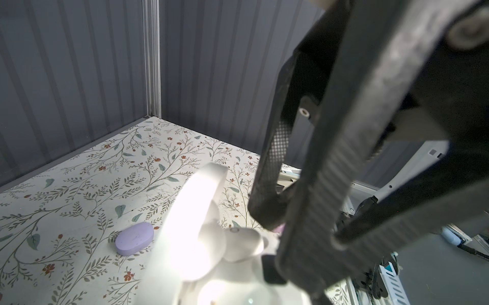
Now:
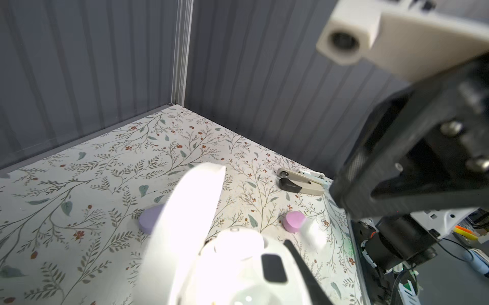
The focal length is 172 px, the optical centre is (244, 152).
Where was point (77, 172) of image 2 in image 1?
[45, 201]
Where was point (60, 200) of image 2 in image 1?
[25, 234]
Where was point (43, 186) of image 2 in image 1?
[6, 221]
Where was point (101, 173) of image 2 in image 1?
[72, 199]
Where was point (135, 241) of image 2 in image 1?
[113, 265]
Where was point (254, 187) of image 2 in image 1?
[237, 192]
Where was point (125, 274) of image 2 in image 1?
[103, 302]
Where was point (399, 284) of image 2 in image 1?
[380, 266]
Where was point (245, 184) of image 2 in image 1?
[227, 190]
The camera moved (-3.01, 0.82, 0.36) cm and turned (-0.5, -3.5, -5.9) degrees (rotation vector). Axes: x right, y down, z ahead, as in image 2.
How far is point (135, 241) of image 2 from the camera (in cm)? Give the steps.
Match in image 1: (113, 265)
Lens distortion: small, but non-square pixels can throw off triangulation
Estimated depth ≈ 29.7 cm
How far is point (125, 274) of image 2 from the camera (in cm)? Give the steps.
Match in image 1: (103, 302)
Lens distortion: small, but non-square pixels can throw off triangulation
Estimated depth ≈ 26.0 cm
